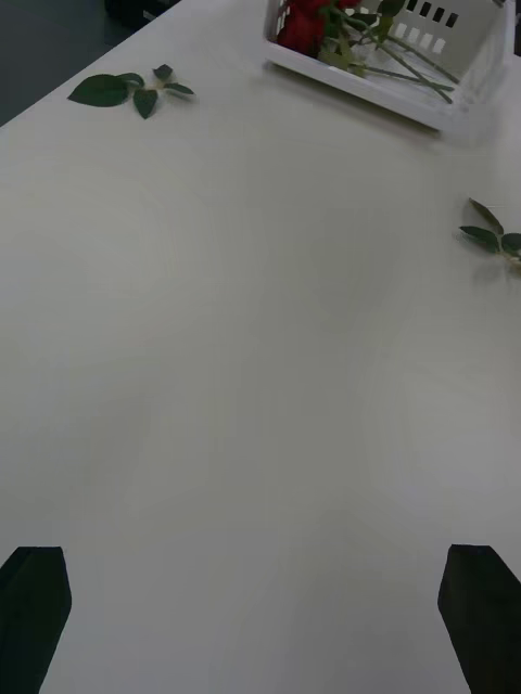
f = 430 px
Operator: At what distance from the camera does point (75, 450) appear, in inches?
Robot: 13.0 inches.
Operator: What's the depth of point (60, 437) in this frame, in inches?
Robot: 13.1 inches.
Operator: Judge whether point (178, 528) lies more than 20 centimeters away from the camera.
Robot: Yes.
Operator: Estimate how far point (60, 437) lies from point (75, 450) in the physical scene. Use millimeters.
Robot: 16 millimeters.
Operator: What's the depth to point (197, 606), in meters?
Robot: 0.294 meters.
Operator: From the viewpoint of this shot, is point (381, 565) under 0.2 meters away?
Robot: No.
